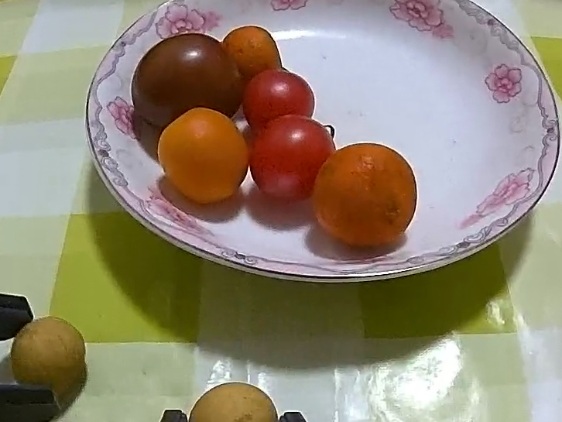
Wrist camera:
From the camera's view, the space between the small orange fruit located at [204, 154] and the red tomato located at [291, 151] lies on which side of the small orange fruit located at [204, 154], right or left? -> right
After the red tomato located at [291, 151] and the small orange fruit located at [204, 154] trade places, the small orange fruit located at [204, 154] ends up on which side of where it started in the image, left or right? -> right
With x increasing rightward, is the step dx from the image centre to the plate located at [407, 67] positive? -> yes
